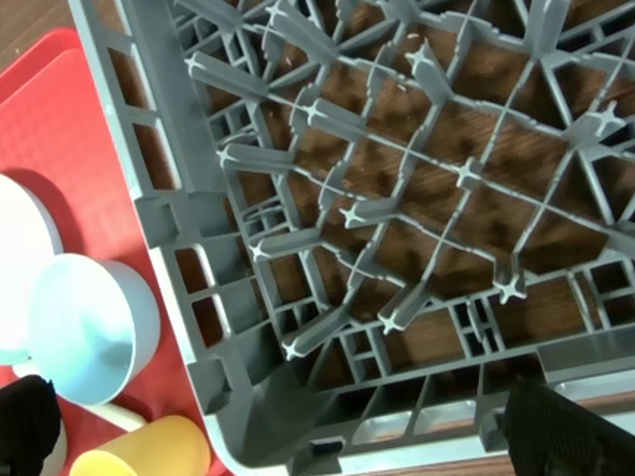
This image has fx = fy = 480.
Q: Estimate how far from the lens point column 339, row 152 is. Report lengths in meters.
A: 0.312 m.
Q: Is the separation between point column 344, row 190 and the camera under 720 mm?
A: Yes
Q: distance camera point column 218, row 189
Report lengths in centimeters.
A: I'd estimate 32.2 cm.
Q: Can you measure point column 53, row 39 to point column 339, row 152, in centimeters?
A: About 27.3 cm.
